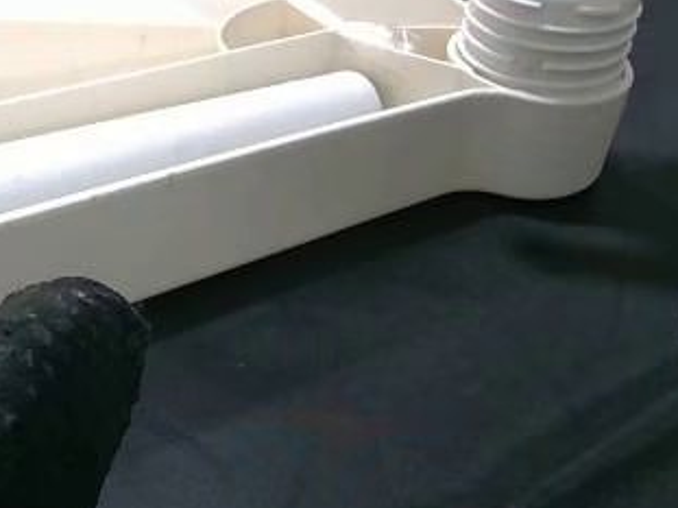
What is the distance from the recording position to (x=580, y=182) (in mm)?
283

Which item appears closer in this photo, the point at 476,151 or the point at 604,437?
the point at 604,437

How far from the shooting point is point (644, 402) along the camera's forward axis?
0.222m

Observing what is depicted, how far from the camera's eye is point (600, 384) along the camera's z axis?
226 millimetres

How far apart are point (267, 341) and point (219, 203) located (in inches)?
1.48

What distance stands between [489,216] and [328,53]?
0.076m

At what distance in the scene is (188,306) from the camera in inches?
9.40

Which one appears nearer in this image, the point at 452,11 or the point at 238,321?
the point at 238,321

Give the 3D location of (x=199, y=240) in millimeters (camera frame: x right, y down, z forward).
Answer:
(-36, -3, 228)

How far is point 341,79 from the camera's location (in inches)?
11.07

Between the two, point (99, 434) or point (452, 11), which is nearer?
point (99, 434)

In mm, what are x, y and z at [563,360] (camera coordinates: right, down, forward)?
(59, 28, 233)

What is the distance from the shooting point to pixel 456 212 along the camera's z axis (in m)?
0.282

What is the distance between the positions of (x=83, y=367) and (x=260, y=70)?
0.213 meters

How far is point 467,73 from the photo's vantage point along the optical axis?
25.8 cm

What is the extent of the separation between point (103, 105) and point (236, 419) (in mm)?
101

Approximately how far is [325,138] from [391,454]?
0.271 feet

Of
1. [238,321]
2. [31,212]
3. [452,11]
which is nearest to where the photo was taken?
[31,212]

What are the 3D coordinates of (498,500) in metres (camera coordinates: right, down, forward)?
(0.035, 0.054, 0.197)

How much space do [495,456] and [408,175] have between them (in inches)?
3.55

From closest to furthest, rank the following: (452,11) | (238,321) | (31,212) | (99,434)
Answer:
(99,434) < (31,212) < (238,321) < (452,11)

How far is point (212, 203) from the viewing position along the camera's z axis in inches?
8.79

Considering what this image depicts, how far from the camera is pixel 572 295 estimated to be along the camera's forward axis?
0.255 m
